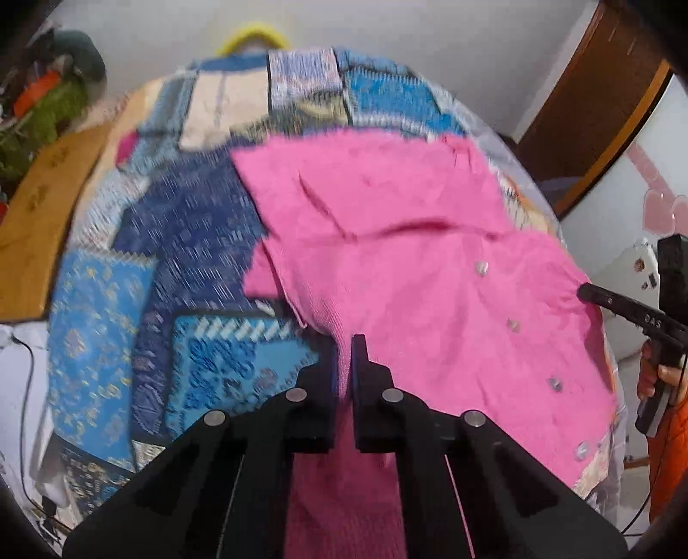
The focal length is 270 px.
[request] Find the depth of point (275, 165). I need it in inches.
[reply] Depth: 9.6in.
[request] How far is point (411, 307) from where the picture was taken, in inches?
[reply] About 6.6in from the camera.
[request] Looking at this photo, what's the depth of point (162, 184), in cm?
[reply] It's about 25.5cm away.
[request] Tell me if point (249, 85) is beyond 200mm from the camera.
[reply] Yes.
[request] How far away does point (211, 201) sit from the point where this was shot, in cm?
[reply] That's 22.9cm.
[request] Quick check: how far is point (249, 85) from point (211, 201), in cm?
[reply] I get 39.4cm.
